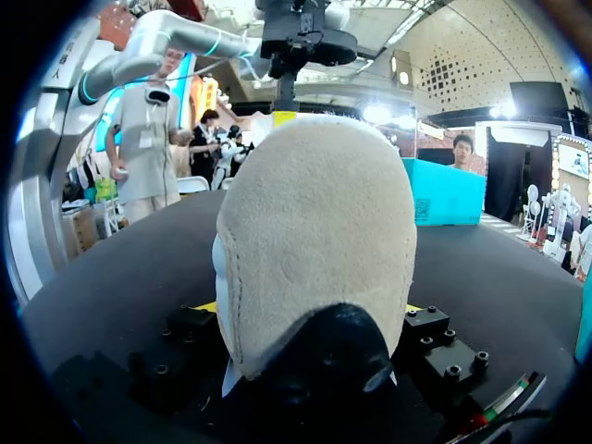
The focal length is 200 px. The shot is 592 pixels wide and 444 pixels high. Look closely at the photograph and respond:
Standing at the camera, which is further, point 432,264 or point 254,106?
point 254,106

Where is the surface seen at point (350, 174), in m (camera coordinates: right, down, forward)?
(0.012, -0.015, 0.052)

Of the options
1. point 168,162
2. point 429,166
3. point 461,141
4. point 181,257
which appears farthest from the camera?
point 461,141

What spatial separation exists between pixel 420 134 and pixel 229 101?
652.8 cm

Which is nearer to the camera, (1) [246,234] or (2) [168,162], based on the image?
(1) [246,234]

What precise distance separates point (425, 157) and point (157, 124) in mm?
5881

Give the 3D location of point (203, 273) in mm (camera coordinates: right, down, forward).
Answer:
(-116, 50, 187)

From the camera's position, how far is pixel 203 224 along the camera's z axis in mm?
352

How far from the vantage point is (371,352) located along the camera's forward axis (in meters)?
0.046

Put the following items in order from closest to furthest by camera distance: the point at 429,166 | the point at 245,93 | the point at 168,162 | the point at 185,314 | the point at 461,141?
1. the point at 185,314
2. the point at 429,166
3. the point at 168,162
4. the point at 461,141
5. the point at 245,93

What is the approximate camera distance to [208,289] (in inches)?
6.41

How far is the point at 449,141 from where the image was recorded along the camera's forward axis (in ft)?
15.579

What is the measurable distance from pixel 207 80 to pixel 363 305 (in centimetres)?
622.3

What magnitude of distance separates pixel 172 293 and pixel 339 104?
270.97 inches

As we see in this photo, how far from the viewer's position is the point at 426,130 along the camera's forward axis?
481.9 cm

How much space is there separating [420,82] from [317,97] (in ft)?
12.109

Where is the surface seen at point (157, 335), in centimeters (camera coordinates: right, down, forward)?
(-11.4, 8.1, 9.6)

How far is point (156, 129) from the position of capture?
0.643m

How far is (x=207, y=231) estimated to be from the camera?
313 mm

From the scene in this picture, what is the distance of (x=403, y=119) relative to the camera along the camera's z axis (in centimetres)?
505.7

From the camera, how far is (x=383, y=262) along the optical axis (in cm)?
5.5

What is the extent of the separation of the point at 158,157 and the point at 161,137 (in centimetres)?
10.7

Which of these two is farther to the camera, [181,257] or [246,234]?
[181,257]
